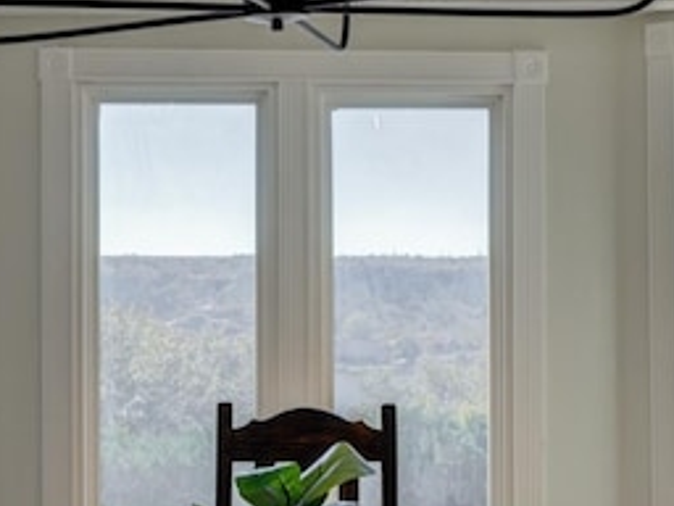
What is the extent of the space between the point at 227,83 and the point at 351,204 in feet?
1.60

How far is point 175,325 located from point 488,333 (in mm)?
889

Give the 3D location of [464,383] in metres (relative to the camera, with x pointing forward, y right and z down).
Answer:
(3.71, 0.36, 0.37)

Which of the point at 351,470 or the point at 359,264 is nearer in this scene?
the point at 351,470

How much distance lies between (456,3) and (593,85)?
0.69 metres

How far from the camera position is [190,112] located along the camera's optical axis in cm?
369

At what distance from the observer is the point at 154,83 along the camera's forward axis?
11.9 ft

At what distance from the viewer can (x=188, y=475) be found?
3697mm

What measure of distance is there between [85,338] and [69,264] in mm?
213

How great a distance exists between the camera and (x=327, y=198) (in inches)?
145

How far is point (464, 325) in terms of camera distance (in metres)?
3.71

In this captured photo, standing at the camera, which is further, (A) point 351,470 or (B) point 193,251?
(B) point 193,251

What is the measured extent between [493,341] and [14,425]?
1.37 m

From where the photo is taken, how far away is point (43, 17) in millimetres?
3606

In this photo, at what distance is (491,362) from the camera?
370cm

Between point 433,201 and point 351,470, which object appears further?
point 433,201

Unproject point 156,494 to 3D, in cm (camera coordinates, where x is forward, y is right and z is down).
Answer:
(370, -51, 69)

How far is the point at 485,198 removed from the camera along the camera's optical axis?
146 inches

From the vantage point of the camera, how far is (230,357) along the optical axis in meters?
3.70

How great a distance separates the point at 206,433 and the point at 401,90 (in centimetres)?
112

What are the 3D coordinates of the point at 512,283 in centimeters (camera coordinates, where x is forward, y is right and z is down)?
(366, 49, 8)
